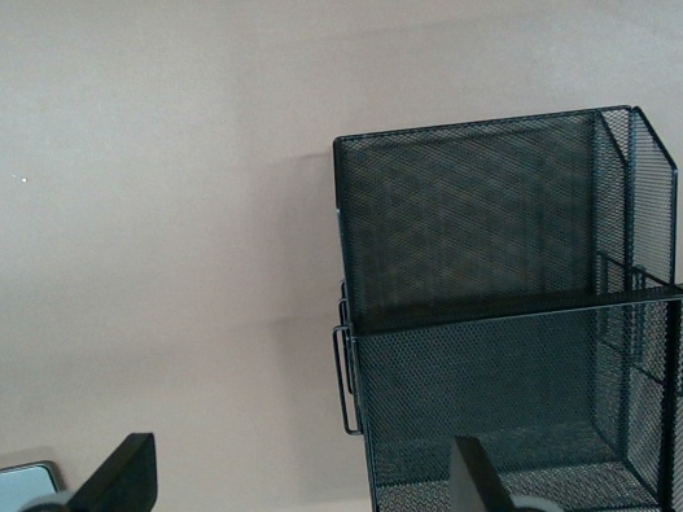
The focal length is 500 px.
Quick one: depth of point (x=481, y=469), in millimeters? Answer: 126mm
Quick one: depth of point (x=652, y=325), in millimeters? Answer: 397mm
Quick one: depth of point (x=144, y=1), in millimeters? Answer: 443mm
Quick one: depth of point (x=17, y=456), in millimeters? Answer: 533mm
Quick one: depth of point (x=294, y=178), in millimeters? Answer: 475mm
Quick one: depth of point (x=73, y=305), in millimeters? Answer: 499mm
